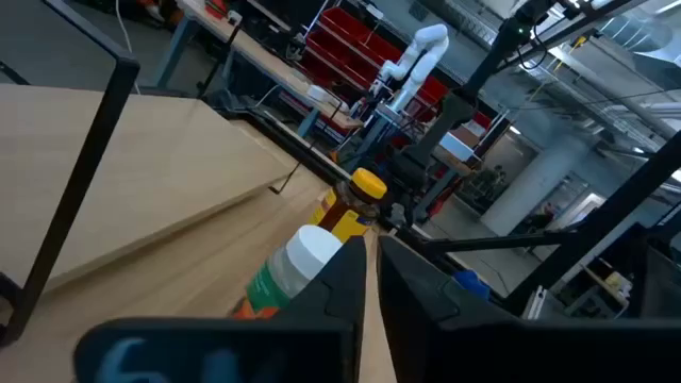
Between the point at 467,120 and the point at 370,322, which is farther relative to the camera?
the point at 467,120

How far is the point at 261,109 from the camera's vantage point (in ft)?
2.994

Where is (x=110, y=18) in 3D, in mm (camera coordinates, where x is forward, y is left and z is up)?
(3594, 2454, 1857)

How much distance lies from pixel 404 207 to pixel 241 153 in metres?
0.421

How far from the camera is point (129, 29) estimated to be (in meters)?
3.680

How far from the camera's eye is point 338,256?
0.088 m

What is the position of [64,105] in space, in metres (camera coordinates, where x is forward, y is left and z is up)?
(0.320, 0.261, 0.083)

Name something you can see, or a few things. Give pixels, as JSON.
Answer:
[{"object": "white bottle", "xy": [298, 265]}]

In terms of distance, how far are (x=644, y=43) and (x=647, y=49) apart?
0.077 meters

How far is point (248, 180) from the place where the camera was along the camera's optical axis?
0.438m

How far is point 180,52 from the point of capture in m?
2.845

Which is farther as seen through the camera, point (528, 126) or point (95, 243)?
point (528, 126)

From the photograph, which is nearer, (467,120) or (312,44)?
(467,120)

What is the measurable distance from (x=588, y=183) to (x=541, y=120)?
3.557 feet

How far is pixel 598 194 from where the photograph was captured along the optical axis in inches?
184.95

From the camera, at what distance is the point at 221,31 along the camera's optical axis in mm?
2322

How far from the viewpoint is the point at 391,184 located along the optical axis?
0.757m

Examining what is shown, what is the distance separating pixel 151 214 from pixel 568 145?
5.626m
